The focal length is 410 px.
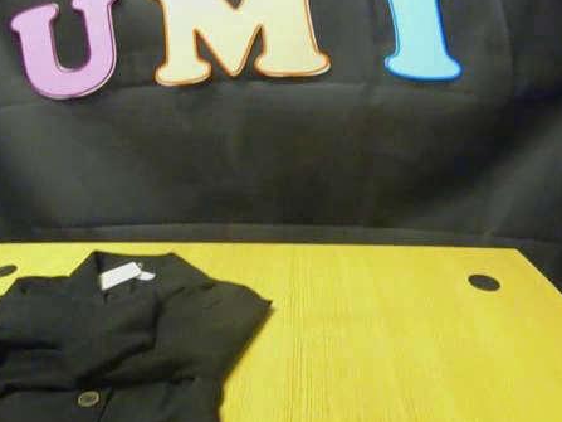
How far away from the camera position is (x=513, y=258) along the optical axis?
2.252 ft

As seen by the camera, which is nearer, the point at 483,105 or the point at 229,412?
the point at 229,412

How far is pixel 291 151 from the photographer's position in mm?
910

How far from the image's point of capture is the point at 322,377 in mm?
371

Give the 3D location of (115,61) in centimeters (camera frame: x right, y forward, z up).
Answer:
(-35.3, 85.9, 41.6)

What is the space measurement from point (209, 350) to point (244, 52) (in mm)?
718

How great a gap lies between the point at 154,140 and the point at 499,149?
0.80 m

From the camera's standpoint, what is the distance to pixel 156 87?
0.88 m

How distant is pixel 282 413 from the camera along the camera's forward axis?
12.53 inches

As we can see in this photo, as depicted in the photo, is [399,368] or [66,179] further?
[66,179]

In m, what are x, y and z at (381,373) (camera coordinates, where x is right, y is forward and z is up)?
(0.106, 0.375, -0.174)

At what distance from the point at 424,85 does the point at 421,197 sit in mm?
289

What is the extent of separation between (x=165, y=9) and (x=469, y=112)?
2.322 ft

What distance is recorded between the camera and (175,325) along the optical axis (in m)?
0.44

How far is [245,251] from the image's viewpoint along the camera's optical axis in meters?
0.73

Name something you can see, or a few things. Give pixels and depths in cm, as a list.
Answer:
- garment (112,406): 30.1 cm

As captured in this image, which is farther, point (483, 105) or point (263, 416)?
point (483, 105)

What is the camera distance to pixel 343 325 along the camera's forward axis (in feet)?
1.55
